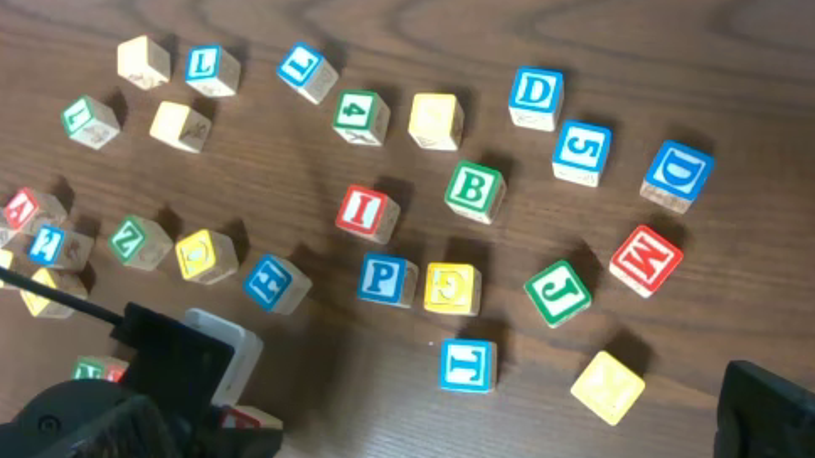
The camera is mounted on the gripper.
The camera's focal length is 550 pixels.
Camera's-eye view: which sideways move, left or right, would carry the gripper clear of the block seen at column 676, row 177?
left

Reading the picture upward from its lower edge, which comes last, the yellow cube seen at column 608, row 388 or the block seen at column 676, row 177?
the block

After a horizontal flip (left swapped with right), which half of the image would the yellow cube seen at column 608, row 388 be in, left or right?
left

